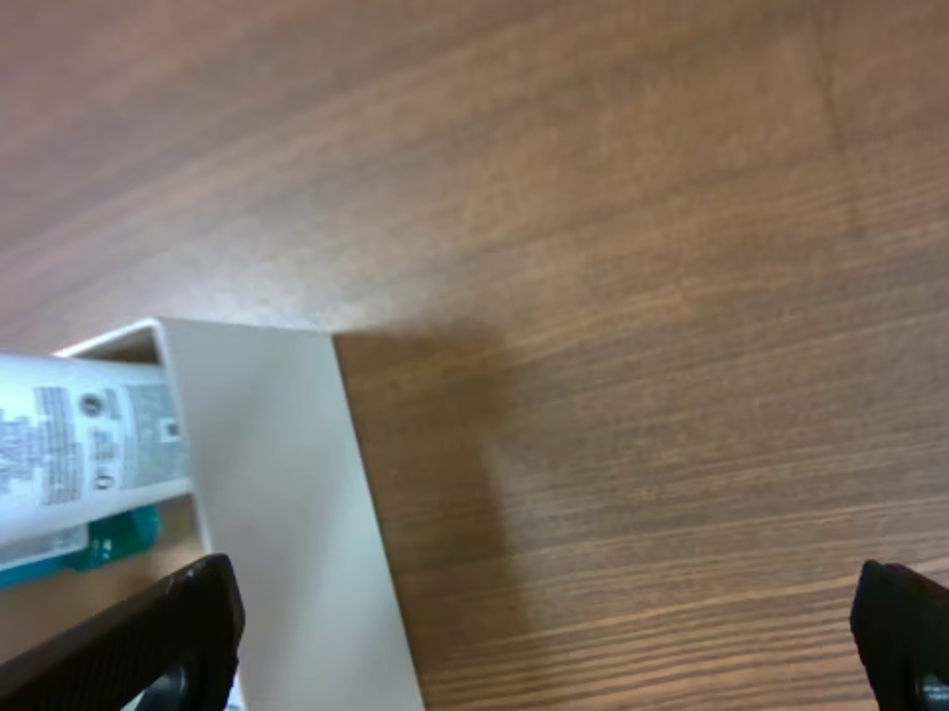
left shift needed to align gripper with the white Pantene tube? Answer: yep
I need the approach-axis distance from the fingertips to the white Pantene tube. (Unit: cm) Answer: 9.4
